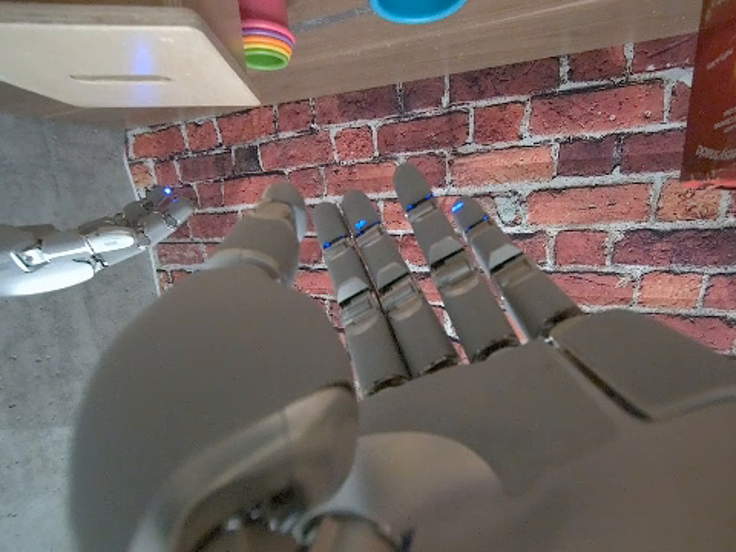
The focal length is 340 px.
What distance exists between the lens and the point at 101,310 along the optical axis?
97.3 centimetres

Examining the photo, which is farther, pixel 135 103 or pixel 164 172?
pixel 164 172

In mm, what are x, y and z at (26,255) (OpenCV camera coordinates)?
(-266, -14, 294)

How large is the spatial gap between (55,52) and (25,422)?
0.974 meters

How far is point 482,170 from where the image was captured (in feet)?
2.038

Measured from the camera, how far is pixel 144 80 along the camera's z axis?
260 mm

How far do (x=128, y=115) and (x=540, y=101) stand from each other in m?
0.898

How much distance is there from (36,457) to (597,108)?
53.46 inches

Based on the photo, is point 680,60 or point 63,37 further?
point 680,60

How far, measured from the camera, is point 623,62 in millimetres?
505

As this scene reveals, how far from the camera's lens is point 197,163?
924mm

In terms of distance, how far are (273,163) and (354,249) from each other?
0.747 meters

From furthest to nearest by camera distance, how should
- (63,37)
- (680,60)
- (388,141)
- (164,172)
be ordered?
(164,172) > (388,141) > (680,60) > (63,37)

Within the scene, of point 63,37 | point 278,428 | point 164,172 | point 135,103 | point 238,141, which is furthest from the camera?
point 164,172

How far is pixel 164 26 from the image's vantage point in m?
0.184

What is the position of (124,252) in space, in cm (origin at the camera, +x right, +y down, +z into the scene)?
(-23.9, -2.1, 36.2)

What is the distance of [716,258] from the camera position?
0.507m

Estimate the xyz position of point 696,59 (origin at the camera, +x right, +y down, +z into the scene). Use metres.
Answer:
(0.236, -0.143, 0.227)

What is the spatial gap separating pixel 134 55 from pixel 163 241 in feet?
3.104

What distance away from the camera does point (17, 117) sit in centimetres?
81.9

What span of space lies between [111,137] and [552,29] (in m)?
1.072

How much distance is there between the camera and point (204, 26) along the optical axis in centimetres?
19.3
